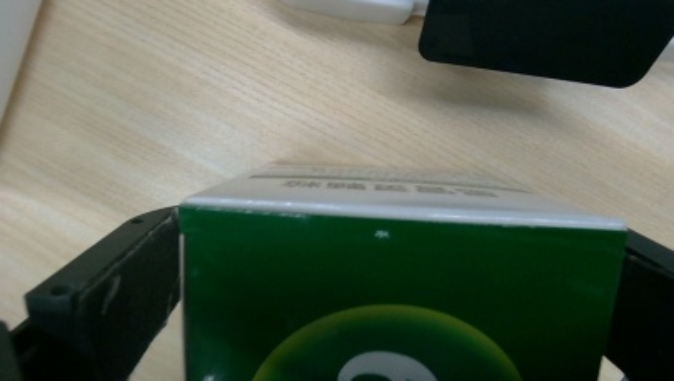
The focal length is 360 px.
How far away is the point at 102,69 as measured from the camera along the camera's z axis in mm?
130

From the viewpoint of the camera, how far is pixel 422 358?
2.49 inches

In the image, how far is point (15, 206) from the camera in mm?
139

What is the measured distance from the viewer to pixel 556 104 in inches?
5.13

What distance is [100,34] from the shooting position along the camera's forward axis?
12.8cm

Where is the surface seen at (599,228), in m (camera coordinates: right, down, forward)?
(0.038, 0.005, 0.052)

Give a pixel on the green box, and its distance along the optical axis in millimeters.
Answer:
(394, 286), 61 millimeters

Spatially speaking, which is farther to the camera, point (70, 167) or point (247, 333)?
point (70, 167)

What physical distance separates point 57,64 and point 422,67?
133 mm

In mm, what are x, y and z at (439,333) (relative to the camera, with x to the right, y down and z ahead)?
(18, 25, 62)

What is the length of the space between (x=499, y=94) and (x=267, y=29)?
3.36 inches

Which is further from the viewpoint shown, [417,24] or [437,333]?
[417,24]

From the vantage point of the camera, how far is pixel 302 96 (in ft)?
0.431

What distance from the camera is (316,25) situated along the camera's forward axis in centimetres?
12.7

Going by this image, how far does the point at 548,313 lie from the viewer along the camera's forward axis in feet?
0.203

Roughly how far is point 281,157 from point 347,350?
0.085 meters

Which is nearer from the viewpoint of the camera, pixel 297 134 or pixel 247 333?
pixel 247 333

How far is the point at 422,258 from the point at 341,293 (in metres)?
0.015
